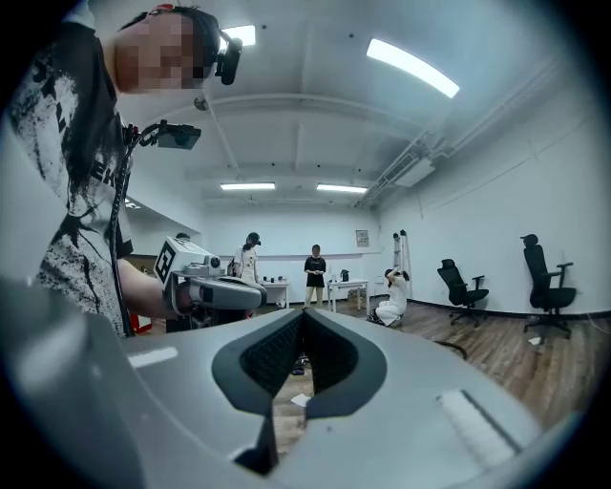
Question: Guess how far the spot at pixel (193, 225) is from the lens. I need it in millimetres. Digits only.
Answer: 3427

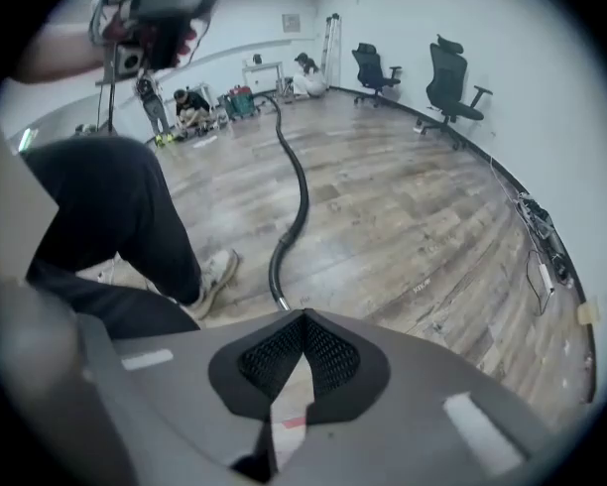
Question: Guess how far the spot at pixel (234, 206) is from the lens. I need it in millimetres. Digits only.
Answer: 714

